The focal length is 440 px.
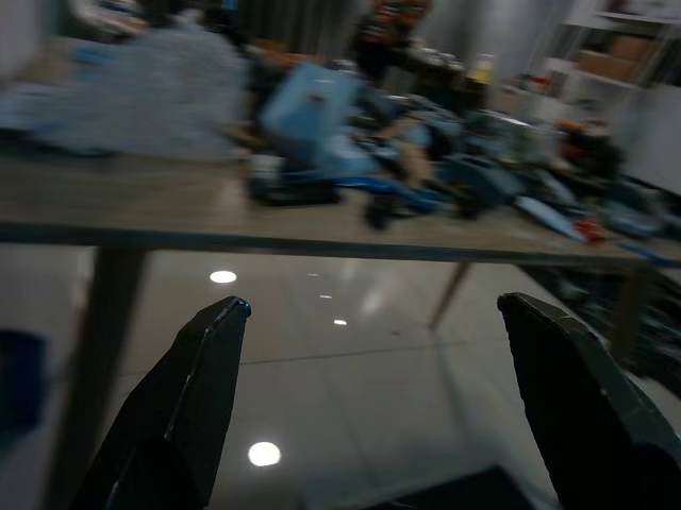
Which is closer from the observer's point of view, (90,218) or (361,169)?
(90,218)

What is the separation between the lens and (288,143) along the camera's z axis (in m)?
0.48

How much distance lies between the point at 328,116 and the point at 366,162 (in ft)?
0.29

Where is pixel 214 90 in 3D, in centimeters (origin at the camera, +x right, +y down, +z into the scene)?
(-14.6, -18.0, 48.4)

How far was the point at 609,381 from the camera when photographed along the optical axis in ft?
0.23

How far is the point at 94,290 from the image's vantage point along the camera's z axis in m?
0.45

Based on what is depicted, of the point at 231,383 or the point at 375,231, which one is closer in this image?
the point at 231,383

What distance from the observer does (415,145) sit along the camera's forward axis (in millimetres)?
636

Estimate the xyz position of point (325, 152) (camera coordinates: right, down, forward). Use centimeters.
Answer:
(-2.3, -11.4, 49.7)

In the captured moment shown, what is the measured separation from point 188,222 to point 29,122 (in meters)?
0.16

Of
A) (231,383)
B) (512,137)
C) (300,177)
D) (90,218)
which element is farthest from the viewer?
(512,137)

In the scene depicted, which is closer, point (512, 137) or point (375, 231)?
point (375, 231)

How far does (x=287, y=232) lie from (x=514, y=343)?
0.960 feet

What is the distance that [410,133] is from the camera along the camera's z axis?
2.204 feet

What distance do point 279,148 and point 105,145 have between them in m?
0.17

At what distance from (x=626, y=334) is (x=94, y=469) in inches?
40.08

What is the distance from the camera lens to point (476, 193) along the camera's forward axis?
581 millimetres

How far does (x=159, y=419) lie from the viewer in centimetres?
6.7

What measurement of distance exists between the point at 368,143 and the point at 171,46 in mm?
271

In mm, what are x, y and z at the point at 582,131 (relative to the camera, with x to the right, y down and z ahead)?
(511, -259, 929)

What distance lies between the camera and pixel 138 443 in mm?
64

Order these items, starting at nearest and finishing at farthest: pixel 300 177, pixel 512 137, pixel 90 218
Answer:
pixel 90 218, pixel 300 177, pixel 512 137

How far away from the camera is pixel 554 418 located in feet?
0.27
